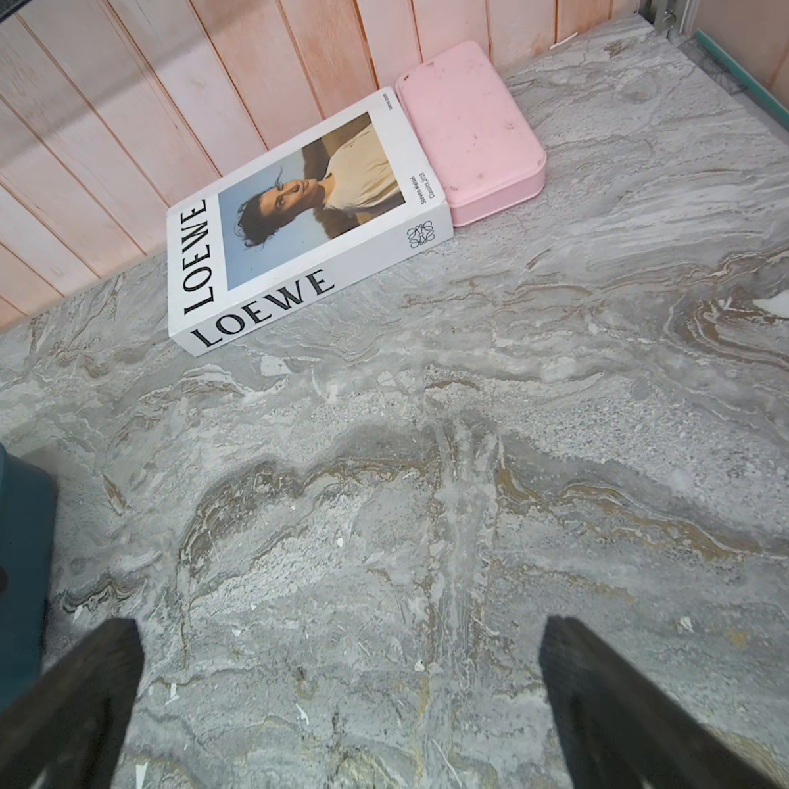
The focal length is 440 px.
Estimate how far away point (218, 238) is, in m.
0.446
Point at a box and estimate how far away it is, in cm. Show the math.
Location: (336, 204)
Endpoints: (168, 286), (426, 158)
Span in pixels = √((426 - 168)² + (286 - 158)²) = 288 px
Actual span ≈ 27.0 cm
Distance = focal length × actual span / span in pixels = 440 × 27.0 / 288 = 41.2 cm
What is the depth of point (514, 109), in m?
0.388
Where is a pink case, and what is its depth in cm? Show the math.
Location: (481, 146)
Endpoints: (424, 152), (519, 110)
Span in pixels = √((519 - 424)² + (152 - 110)²) = 104 px
Actual span ≈ 8.8 cm
Distance = focal length × actual span / span in pixels = 440 × 8.8 / 104 = 37.2 cm
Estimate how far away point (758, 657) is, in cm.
21.7
